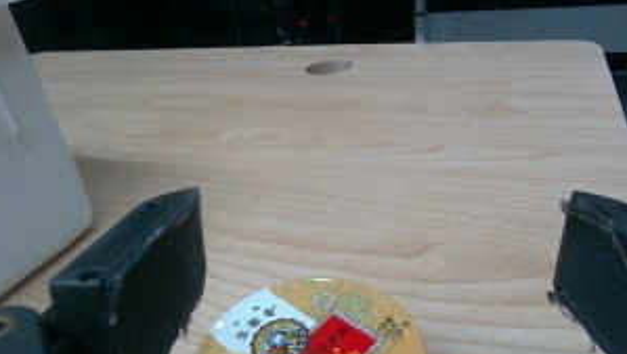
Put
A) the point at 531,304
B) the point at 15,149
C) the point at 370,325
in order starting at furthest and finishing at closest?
the point at 15,149 > the point at 531,304 > the point at 370,325

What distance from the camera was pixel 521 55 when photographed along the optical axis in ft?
1.400

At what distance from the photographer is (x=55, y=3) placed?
7.065ft

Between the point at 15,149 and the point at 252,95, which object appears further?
the point at 252,95

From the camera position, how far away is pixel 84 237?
0.837ft

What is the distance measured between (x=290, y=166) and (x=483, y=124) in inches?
5.31

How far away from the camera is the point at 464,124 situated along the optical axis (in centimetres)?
31.2

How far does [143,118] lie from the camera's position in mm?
410

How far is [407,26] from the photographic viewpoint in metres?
2.096

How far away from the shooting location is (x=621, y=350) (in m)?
0.075

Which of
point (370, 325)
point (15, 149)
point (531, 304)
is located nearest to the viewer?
point (370, 325)

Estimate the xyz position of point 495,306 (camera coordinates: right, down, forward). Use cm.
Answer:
(7.0, 5.0, 16.9)

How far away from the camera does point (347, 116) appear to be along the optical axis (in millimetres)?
352

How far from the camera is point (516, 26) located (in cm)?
144.6

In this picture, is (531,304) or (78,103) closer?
(531,304)

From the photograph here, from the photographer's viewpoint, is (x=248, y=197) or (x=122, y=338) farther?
(x=248, y=197)

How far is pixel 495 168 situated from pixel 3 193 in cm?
25.1

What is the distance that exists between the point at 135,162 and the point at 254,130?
8.8 centimetres

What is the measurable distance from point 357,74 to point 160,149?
0.199 metres

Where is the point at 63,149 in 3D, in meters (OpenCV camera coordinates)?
(-0.128, -0.014, 0.241)

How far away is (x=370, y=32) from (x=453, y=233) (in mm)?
2051

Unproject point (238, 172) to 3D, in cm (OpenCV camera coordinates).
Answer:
(-4.8, -0.3, 29.5)

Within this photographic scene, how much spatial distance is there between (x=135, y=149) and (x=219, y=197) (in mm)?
117
